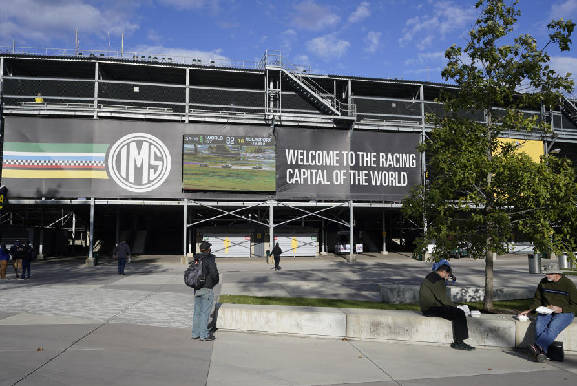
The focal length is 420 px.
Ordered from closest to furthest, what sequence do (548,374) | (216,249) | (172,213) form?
(548,374) → (216,249) → (172,213)

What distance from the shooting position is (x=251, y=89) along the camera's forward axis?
30923mm

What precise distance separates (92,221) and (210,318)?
19.6 metres

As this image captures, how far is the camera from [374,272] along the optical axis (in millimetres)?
19812

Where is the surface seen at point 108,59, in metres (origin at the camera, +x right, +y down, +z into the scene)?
(-11.58, -8.63, 27.32)

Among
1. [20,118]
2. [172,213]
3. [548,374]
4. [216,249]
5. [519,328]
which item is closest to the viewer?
[548,374]

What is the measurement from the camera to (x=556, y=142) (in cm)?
3296

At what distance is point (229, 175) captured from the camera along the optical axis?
27.3 meters

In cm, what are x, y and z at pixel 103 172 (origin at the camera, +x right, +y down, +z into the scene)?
(-1136, -127, 2597)

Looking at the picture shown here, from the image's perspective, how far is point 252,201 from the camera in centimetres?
2788

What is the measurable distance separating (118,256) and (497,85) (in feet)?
50.5

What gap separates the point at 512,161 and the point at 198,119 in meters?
22.0

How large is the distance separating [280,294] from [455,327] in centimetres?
629

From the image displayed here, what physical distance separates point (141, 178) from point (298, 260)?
11.5 m

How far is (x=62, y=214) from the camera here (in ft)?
117

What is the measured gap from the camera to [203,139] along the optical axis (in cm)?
2715

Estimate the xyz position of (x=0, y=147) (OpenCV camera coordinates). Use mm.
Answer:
(-18331, -2883, 27047)

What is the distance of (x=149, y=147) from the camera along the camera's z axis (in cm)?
2664

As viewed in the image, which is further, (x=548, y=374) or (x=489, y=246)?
(x=489, y=246)

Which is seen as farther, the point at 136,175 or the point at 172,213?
the point at 172,213

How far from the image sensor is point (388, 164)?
29.4 metres

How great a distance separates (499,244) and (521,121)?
2.78 metres

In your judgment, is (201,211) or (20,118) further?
(201,211)
